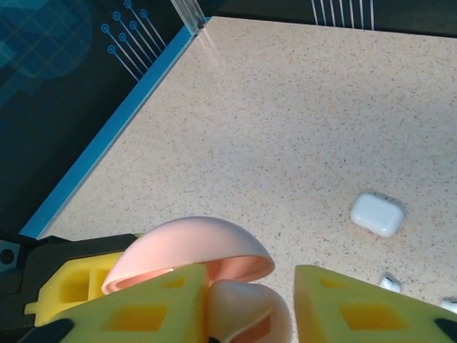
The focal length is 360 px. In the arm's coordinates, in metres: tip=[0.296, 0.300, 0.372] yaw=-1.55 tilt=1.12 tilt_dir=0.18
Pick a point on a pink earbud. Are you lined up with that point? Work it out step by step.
Pink earbud: pixel (239, 308)
Going straight down, the gripper lands at: (250, 282)
Offset right in the picture ~ -0.002 m
Offset up in the picture ~ -0.006 m
Picture right, in the arm's axes = (cos(yaw), sin(yaw)) = (cos(-1.55), sin(-1.55)) = (0.021, -1.000)
Picture up, in the arm's axes = (-sin(yaw), cos(yaw)) = (1.000, 0.021)
Move = offset right * picture right + offset up * picture up = -0.002 * (0.021, -1.000) + (-0.006) * (1.000, 0.021) = (-0.006, 0.002) m
Target = tip + move = (0.296, 0.300) + (-0.006, 0.002) = (0.290, 0.302) m
Distance to move = sqrt((-0.006)**2 + 0.002**2) = 0.006 m
Lined up (within 0.02 m)? 0.006 < 0.02, so yes
